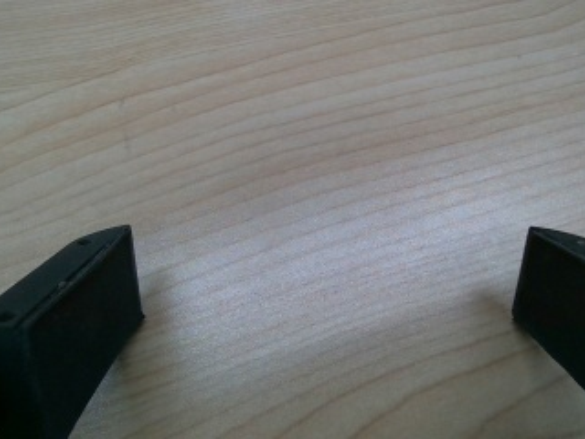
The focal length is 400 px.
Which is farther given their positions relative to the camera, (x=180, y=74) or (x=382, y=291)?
(x=180, y=74)

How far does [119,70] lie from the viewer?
134 mm

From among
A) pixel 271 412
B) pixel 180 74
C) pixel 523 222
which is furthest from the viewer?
pixel 180 74

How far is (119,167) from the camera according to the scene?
0.12m

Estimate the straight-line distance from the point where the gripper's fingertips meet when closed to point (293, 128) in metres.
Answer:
0.04

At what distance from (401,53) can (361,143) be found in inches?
1.65

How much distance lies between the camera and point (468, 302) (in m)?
0.10

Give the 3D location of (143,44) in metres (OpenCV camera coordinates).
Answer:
(-0.053, -0.062, 0.139)

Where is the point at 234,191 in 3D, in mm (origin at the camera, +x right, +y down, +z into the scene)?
(-17, -8, 114)

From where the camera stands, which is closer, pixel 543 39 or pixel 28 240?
pixel 28 240

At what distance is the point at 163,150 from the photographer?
0.12 m

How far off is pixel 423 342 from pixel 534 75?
10.1cm

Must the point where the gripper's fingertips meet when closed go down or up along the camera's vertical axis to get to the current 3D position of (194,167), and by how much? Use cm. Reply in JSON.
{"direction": "up", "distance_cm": 2.3}

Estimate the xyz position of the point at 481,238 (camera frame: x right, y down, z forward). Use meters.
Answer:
(0.052, 0.005, 0.108)

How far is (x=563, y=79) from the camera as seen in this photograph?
0.437ft

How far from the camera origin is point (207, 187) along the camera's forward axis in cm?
11.4

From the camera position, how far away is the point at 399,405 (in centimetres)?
9.1

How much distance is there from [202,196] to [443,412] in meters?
0.08

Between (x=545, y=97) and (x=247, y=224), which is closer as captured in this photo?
(x=247, y=224)

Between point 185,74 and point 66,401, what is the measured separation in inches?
4.14

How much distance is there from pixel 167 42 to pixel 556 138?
133 mm

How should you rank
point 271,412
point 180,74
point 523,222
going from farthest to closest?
point 180,74, point 523,222, point 271,412

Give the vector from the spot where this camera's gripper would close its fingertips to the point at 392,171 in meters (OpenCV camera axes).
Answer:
(0.020, -0.022, 0.003)

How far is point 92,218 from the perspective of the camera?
109 mm

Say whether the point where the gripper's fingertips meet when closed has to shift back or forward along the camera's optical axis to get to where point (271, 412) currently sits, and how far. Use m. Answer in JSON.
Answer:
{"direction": "back", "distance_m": 0.024}

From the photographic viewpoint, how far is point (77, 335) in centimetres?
6.5
